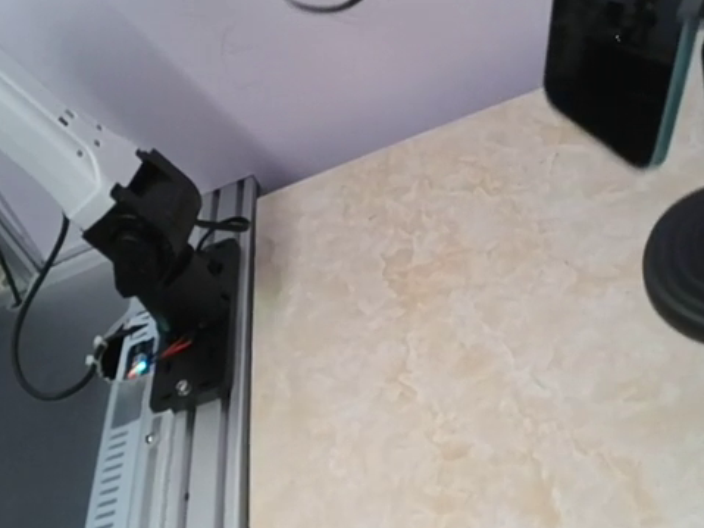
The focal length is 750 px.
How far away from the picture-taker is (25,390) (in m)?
0.678

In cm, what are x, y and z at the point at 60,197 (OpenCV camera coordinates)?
(-21.4, -4.9, 53.2)

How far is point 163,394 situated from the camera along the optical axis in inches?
22.92

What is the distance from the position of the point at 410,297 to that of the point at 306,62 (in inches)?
11.85

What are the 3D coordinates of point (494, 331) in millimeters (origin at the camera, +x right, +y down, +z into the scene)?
(99, 47, 513)

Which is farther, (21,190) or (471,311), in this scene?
(21,190)

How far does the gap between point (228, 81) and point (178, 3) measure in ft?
0.312

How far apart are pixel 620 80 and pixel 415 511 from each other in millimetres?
276

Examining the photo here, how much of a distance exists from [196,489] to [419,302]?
0.701ft

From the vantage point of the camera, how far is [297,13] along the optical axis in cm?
71.3

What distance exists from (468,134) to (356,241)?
16.3 centimetres

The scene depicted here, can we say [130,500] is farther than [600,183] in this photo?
No

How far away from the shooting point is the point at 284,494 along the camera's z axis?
477 millimetres

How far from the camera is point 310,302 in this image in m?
0.617

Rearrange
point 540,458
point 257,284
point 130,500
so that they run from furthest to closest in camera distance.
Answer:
1. point 257,284
2. point 130,500
3. point 540,458

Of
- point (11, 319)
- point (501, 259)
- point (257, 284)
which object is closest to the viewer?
point (501, 259)

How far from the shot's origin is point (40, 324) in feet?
2.498

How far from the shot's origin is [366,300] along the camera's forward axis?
23.28 inches

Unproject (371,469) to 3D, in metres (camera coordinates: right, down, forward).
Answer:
(0.012, 0.131, 0.466)

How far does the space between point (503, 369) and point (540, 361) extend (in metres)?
0.025

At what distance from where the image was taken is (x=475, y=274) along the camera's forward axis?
564 mm

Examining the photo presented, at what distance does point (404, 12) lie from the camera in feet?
2.361

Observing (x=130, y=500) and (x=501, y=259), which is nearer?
(x=130, y=500)
